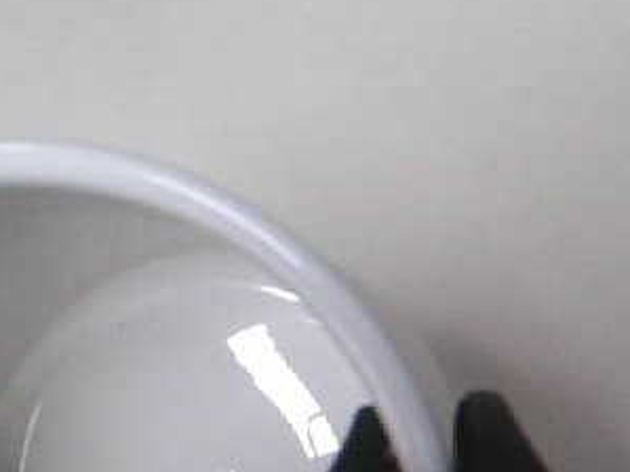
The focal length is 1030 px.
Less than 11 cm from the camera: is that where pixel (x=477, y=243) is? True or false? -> false
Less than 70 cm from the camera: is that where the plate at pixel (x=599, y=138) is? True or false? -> true
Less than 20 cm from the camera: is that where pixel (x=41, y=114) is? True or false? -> false
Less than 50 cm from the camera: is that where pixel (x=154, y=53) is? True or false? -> true
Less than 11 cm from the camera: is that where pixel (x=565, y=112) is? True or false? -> false
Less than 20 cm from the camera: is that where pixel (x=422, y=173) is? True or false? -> false
